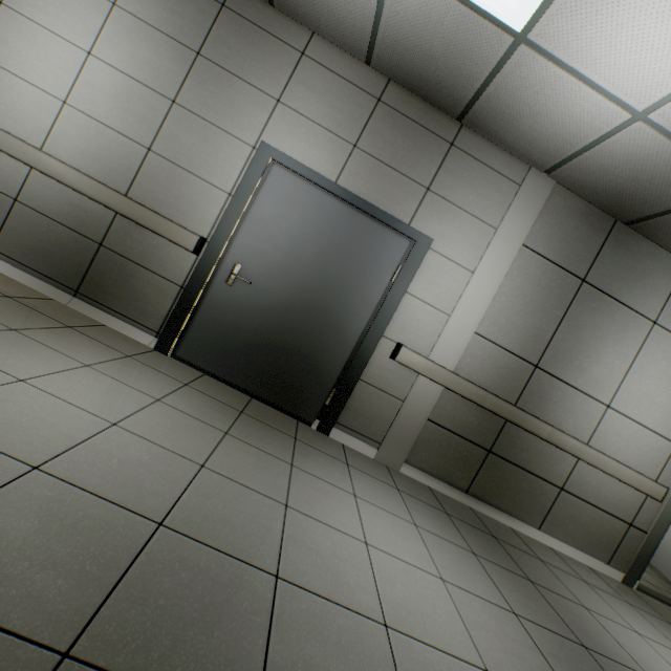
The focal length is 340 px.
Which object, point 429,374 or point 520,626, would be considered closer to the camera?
point 520,626

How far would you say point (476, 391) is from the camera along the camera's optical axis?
3.38m

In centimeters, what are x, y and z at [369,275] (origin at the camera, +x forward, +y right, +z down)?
(326, 33, -59)

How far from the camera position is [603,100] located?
7.77ft

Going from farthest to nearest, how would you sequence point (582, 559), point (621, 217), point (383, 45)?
point (582, 559)
point (621, 217)
point (383, 45)

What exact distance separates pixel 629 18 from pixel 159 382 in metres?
3.71

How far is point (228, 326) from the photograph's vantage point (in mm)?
3201

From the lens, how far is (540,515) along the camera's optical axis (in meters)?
3.57

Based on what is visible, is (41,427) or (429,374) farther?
(429,374)

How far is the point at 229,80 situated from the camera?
309cm

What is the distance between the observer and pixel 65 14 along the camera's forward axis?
117 inches

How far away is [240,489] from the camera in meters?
1.77

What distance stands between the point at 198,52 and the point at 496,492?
5158 millimetres

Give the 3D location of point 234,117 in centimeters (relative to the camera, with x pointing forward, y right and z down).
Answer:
(311, -94, -202)

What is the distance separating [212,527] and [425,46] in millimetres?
3569

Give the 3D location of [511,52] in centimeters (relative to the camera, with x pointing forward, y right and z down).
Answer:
(240, 125, -202)

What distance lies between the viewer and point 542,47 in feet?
7.38

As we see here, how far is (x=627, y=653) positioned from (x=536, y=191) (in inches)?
145

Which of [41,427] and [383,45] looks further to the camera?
[383,45]

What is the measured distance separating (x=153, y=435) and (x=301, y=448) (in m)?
1.18

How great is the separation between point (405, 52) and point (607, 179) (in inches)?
82.5

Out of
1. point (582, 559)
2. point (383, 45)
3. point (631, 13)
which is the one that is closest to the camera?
point (631, 13)

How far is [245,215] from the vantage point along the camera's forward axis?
315 cm
